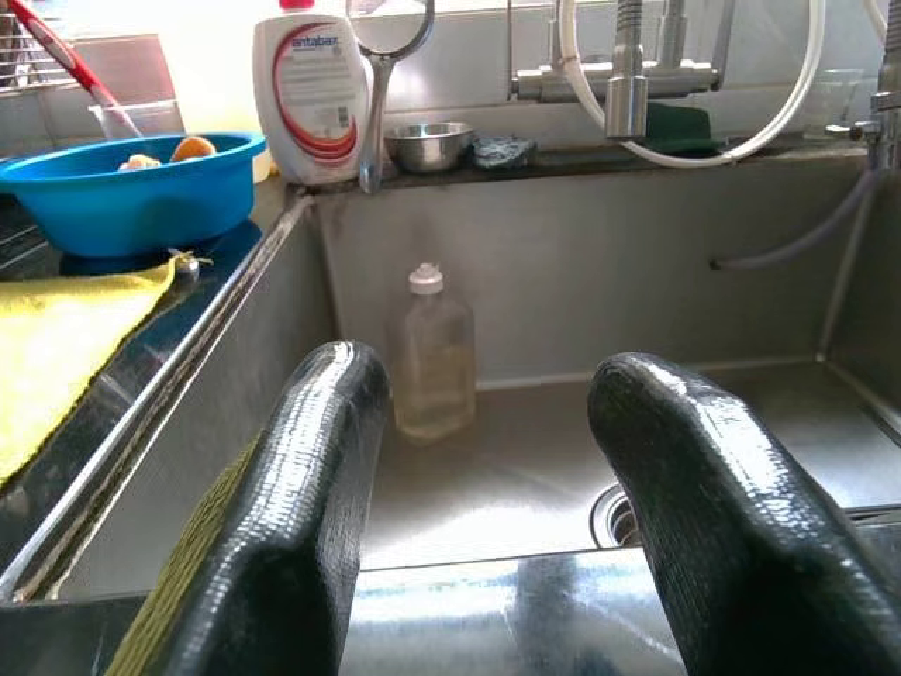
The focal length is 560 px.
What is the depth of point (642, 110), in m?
0.324
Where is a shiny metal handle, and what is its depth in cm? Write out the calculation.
Position in the image: (383, 64)
Edge pixels: (369, 193), (382, 56)
Size in the image = √((382 - 369)² + (193 - 56)²) = 138 px
Physical size ≈ 11.9 cm
Distance = focal length · physical size / size in the image = 560 · 11.9 / 138 = 48.3 cm
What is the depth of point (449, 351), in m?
0.516
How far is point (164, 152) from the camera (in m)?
0.443
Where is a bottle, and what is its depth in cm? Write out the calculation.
Position in the image: (432, 341)
Edge pixels: (392, 355), (473, 352)
Size in the image = √((473 - 392)² + (355 - 352)²) = 81 px
Physical size ≈ 7.9 cm
Distance = focal length · physical size / size in the image = 560 · 7.9 / 81 = 54.6 cm
